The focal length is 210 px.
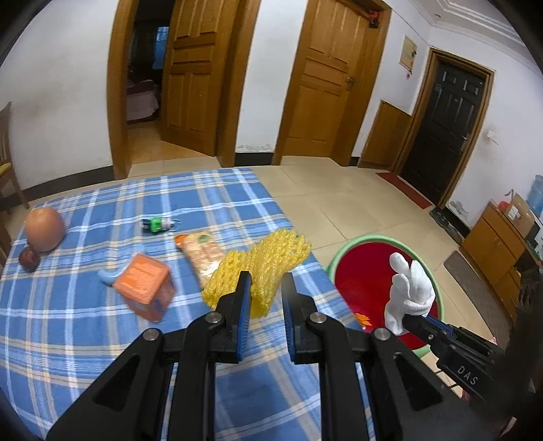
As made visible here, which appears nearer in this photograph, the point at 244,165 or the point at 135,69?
the point at 244,165

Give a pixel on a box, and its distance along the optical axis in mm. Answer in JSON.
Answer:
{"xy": [144, 289], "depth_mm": 159}

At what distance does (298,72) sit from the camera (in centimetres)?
132.4

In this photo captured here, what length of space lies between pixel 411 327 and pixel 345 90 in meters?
2.343

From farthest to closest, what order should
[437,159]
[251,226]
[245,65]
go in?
[437,159] → [245,65] → [251,226]

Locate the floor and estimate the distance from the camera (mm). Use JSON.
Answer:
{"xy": [356, 196], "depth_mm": 1702}

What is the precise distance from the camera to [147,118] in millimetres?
2492

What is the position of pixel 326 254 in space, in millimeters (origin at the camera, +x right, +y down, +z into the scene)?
(313, 163, 1109)

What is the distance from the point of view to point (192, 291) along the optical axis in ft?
0.708

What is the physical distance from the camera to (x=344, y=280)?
1.408 feet

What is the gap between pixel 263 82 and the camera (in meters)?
1.290

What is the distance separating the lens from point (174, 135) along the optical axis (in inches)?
73.71

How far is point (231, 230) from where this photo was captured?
30.0 centimetres

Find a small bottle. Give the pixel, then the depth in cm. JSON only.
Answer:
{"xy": [159, 225], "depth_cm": 26.2}

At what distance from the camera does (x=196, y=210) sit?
0.318 metres

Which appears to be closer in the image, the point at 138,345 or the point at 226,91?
the point at 138,345

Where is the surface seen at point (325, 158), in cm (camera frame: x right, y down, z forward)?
(64.6, -75.5, 226.4)

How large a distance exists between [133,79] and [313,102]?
3.177 meters

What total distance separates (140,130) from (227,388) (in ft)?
9.963

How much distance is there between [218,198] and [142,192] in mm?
148

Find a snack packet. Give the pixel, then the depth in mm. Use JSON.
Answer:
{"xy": [200, 257], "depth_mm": 228}
